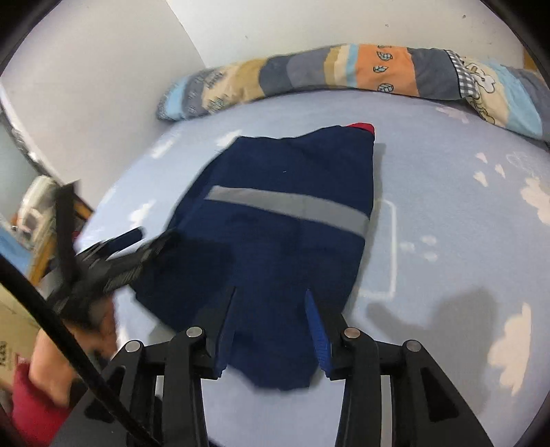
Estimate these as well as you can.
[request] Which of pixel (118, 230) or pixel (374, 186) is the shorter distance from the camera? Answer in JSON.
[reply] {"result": "pixel (374, 186)"}
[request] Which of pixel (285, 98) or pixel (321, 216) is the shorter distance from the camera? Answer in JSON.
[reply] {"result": "pixel (321, 216)"}
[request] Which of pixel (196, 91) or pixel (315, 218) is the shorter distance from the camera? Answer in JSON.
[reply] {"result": "pixel (315, 218)"}
